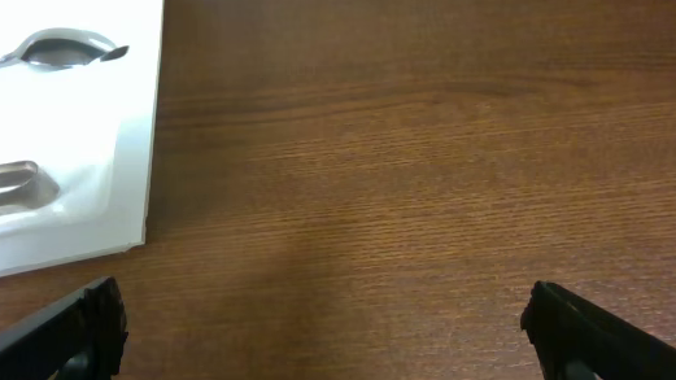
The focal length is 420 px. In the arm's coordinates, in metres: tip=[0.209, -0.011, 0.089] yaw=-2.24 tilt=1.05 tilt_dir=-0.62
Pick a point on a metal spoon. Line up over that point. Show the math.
Metal spoon: at (59, 49)
Spot straight below the gripper: (344, 371)
Gap right in the picture: about -0.197 m
Gap up in the picture: about 0.199 m
Picture right, in the arm's axes = (cos(yaw), sin(yaw)) = (cos(-2.24), sin(-2.24)) = (-0.620, -0.784)
Picture up, in the arm's axes = (-sin(yaw), cos(yaw)) = (0.784, -0.620)
Move = gap right * picture right + gap up * picture up = -0.197 * (-0.620, -0.784) + 0.199 * (0.784, -0.620) = (0.278, 0.031) m
New position = tip + move = (0.209, -0.011) + (0.278, 0.031) = (0.487, 0.020) m
Length of the move = sqrt(0.278^2 + 0.031^2) = 0.280 m
Lined up before the move (within 0.02 m)? 0.280 >= 0.02, so no
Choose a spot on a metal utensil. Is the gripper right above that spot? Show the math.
Metal utensil: at (14, 182)
Spot straight below the gripper: (344, 371)
Gap right in the picture: about -0.176 m
Gap up in the picture: about 0.088 m
Picture right, in the arm's axes = (cos(yaw), sin(yaw)) = (cos(-2.24), sin(-2.24)) = (-0.620, -0.784)
Picture up, in the arm's axes = (-sin(yaw), cos(yaw)) = (0.784, -0.620)
Move = gap right * picture right + gap up * picture up = -0.176 * (-0.620, -0.784) + 0.088 * (0.784, -0.620) = (0.178, 0.083) m
New position = tip + move = (0.209, -0.011) + (0.178, 0.083) = (0.387, 0.072) m
Length of the move = sqrt(0.178^2 + 0.083^2) = 0.196 m
Lined up (within 0.02 m)? 0.196 >= 0.02, so no
